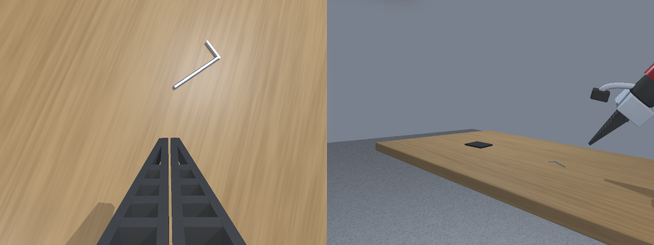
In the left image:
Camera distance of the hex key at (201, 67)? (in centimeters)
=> Roughly 22 cm.
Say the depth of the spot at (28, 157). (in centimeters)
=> Roughly 18 cm.
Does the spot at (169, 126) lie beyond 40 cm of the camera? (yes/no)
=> No.
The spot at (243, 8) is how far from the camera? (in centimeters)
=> Roughly 24 cm.
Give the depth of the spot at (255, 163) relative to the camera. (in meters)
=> Roughly 0.21 m.
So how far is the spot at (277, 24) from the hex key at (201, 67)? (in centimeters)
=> Roughly 11 cm.
